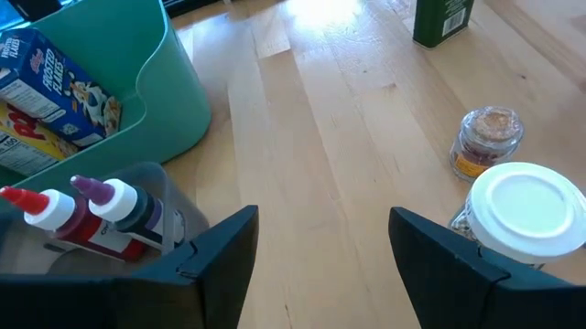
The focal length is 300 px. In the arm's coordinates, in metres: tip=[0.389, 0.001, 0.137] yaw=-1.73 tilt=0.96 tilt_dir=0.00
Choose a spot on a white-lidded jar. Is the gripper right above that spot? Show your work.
White-lidded jar: pixel (522, 215)
Where the gripper would land: (353, 294)
Offset right in the picture ≈ 0.082 m
Offset up in the picture ≈ 0.008 m
Picture right, in the arm's axes = (cos(yaw), sin(yaw)) = (cos(-1.73), sin(-1.73)) = (-0.159, -0.987)
Picture up, in the arm's axes = (-sin(yaw), cos(yaw)) = (0.987, -0.159)
Move = offset right × picture right + offset up × picture up = 0.082 × (-0.159, -0.987) + 0.008 × (0.987, -0.159) = (-0.005, -0.082) m
New position = tip + move = (0.389, 0.001) + (-0.005, -0.082) = (0.384, -0.081) m
Length of the move = √((-0.005)² + (-0.082)²) = 0.082 m
Lined up (within 0.02 m)? 0.082 ≥ 0.02, so no
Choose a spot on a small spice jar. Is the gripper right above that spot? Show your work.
Small spice jar: pixel (487, 142)
Where the gripper would land: (353, 294)
Offset right in the picture ≈ 0.107 m
Offset up in the picture ≈ 0.084 m
Picture right, in the arm's axes = (cos(yaw), sin(yaw)) = (cos(-1.73), sin(-1.73)) = (-0.159, -0.987)
Picture up, in the arm's axes = (-sin(yaw), cos(yaw)) = (0.987, -0.159)
Move = offset right × picture right + offset up × picture up = 0.107 × (-0.159, -0.987) + 0.084 × (0.987, -0.159) = (0.066, -0.119) m
New position = tip + move = (0.389, 0.001) + (0.066, -0.119) = (0.455, -0.118) m
Length of the move = √(0.066² + (-0.119)²) = 0.136 m
Lined up (within 0.02 m)? 0.136 ≥ 0.02, so no
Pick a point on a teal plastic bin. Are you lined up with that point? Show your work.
Teal plastic bin: pixel (114, 36)
Where the gripper would land: (353, 294)
Offset right in the picture ≈ -0.250 m
Offset up in the picture ≈ 0.292 m
Picture right, in the arm's axes = (cos(yaw), sin(yaw)) = (cos(-1.73), sin(-1.73)) = (-0.159, -0.987)
Picture up, in the arm's axes = (-sin(yaw), cos(yaw)) = (0.987, -0.159)
Move = offset right × picture right + offset up × picture up = -0.250 × (-0.159, -0.987) + 0.292 × (0.987, -0.159) = (0.328, 0.200) m
New position = tip + move = (0.389, 0.001) + (0.328, 0.200) = (0.717, 0.201) m
Length of the move = √(0.328² + 0.200²) = 0.384 m
Lined up (within 0.02 m)? 0.384 ≥ 0.02, so no
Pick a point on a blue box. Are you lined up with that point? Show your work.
Blue box: pixel (48, 87)
Where the gripper would land: (353, 294)
Offset right in the picture ≈ -0.275 m
Offset up in the picture ≈ 0.189 m
Picture right, in the arm's axes = (cos(yaw), sin(yaw)) = (cos(-1.73), sin(-1.73)) = (-0.159, -0.987)
Picture up, in the arm's axes = (-sin(yaw), cos(yaw)) = (0.987, -0.159)
Move = offset right × picture right + offset up × picture up = -0.275 × (-0.159, -0.987) + 0.189 × (0.987, -0.159) = (0.230, 0.241) m
New position = tip + move = (0.389, 0.001) + (0.230, 0.241) = (0.619, 0.242) m
Length of the move = √(0.230² + 0.241²) = 0.333 m
Lined up (within 0.02 m)? 0.333 ≥ 0.02, so no
